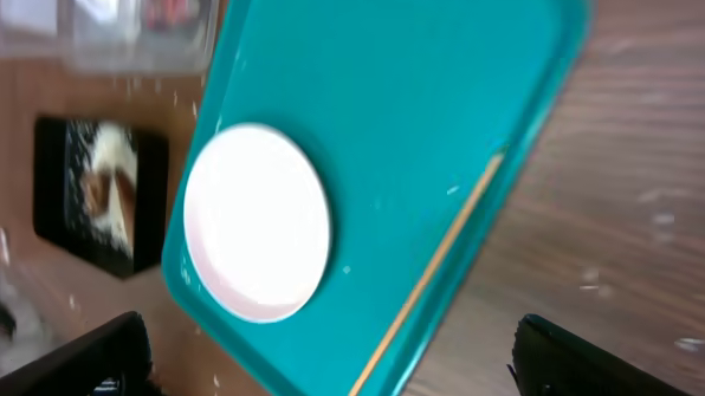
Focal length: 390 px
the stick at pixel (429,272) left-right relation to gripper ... right
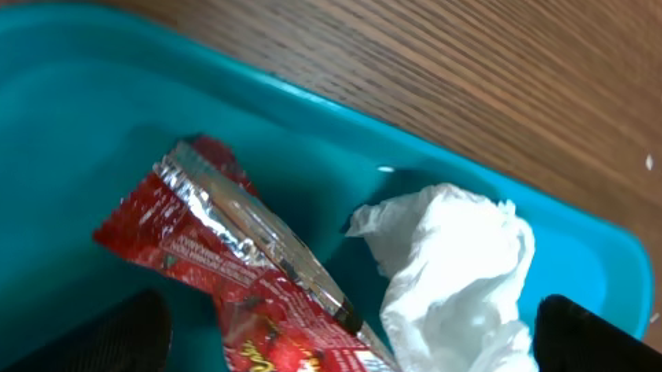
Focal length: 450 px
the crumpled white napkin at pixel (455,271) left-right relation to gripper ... right
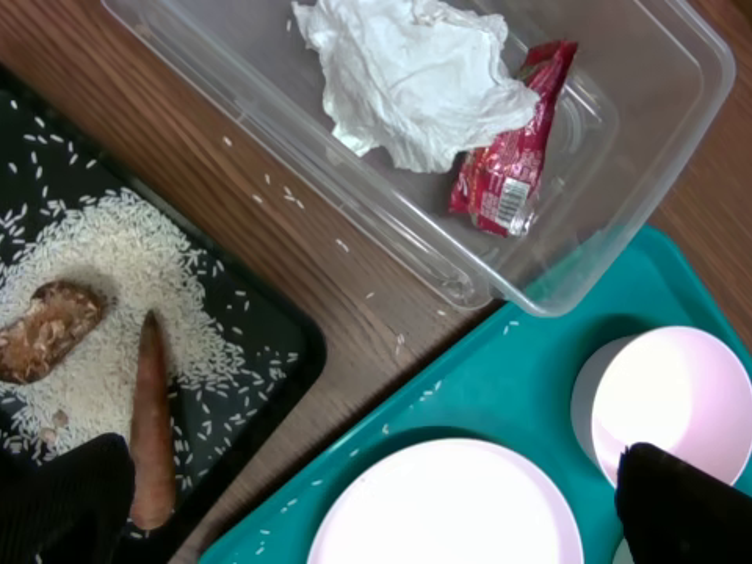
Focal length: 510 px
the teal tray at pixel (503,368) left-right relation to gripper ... right
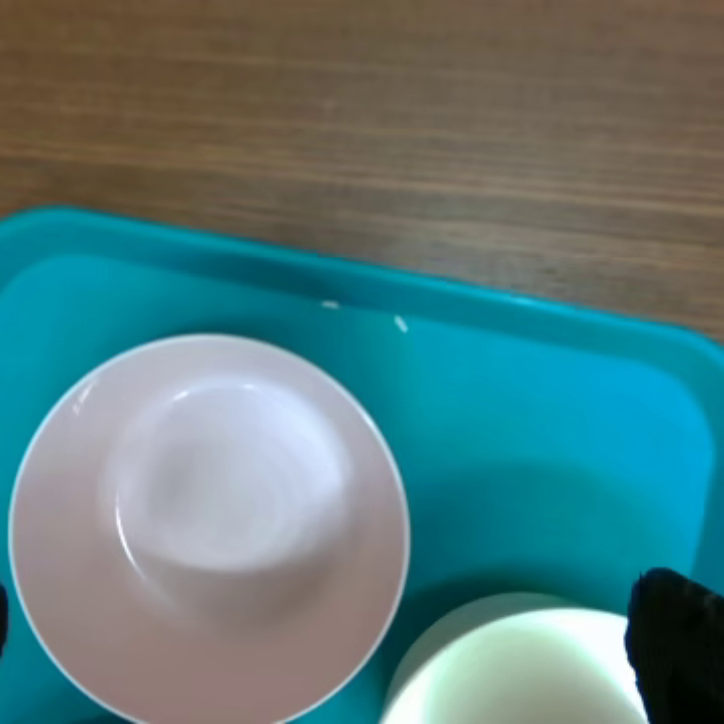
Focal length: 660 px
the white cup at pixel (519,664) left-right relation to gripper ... right
